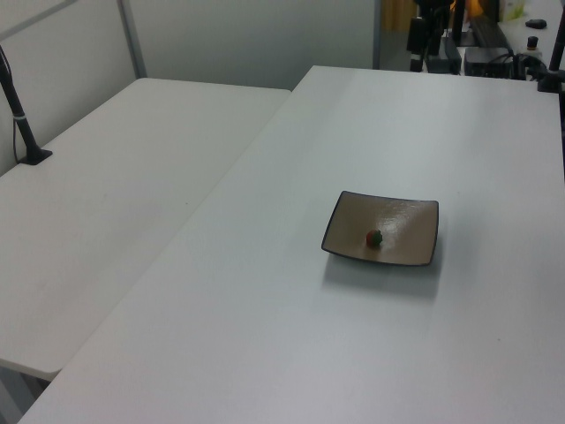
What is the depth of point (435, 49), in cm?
106.1
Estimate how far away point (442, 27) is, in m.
1.01
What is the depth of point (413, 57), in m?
0.99
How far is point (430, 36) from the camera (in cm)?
96.9
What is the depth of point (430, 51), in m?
1.07
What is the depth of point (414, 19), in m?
0.94
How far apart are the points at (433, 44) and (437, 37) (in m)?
0.02
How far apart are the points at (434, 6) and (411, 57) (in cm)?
9.4
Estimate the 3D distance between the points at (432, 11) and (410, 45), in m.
0.07
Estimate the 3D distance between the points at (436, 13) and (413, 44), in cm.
6.8
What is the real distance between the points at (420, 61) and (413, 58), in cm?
1.5
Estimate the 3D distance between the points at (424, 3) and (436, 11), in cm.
3.8
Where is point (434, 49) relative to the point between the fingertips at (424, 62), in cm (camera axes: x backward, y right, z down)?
-2.1, 2.6, -3.0
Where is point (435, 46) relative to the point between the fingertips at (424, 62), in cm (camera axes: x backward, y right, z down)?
-1.6, 2.7, -3.6
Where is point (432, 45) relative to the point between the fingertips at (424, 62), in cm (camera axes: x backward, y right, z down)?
-1.9, 2.1, -3.8
